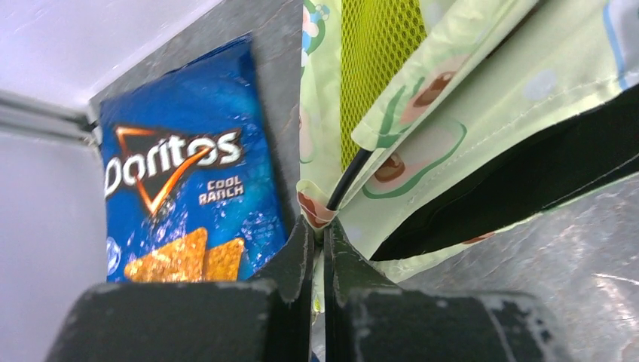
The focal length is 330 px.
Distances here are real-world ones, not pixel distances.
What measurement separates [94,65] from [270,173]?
24.0 centimetres

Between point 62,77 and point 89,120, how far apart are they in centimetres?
6.2

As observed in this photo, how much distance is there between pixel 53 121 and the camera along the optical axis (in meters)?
0.36

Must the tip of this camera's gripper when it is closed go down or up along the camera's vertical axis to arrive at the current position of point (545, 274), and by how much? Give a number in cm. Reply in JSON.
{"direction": "down", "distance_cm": 5.1}

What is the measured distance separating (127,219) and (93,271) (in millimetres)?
115

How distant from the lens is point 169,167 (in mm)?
270

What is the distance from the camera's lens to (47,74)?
0.33 m

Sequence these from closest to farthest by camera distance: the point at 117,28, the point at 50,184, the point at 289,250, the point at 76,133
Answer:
the point at 289,250, the point at 117,28, the point at 50,184, the point at 76,133

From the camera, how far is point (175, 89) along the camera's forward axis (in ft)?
0.95

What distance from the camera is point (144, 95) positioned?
293mm

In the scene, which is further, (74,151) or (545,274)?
(74,151)

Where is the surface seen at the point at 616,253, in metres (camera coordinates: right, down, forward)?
(0.207, 0.051, 0.229)

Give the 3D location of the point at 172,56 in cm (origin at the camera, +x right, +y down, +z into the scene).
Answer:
(-16.1, -13.2, 34.1)

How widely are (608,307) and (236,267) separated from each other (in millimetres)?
271

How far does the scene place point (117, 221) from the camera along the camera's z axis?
27.3 centimetres

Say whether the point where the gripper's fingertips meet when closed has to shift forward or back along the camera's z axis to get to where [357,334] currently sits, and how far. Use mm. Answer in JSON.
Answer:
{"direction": "back", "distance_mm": 117}

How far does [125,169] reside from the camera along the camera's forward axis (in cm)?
27.8

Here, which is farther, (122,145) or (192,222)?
(122,145)

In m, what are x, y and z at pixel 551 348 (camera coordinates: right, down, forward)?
(0.021, 0.015, 0.030)

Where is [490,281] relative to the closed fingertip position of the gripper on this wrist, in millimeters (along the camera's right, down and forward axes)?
(129, 58, 99)

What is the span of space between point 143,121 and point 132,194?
0.06 meters

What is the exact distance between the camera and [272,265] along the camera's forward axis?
88mm

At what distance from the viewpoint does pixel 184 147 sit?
10.71 inches

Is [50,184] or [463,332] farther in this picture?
[50,184]

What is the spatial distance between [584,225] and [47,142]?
51.9cm

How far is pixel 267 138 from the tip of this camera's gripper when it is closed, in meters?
0.17

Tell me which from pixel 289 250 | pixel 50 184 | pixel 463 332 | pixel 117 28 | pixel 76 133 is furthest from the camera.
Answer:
pixel 76 133
